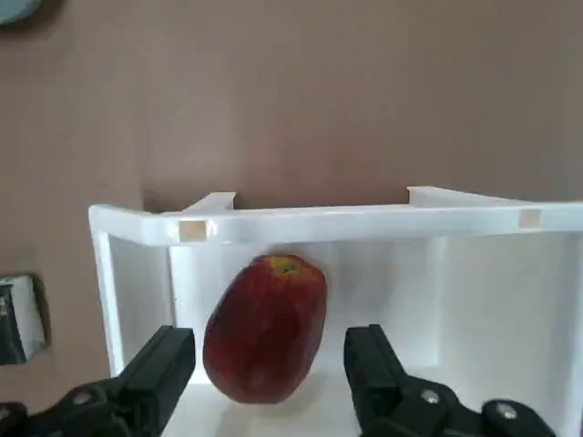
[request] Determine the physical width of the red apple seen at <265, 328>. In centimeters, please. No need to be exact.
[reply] about 7 cm
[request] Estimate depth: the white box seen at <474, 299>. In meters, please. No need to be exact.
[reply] about 0.23 m
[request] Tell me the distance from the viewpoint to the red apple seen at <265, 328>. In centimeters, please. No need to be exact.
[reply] about 18 cm
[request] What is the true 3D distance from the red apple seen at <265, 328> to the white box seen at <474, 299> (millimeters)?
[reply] about 138 mm
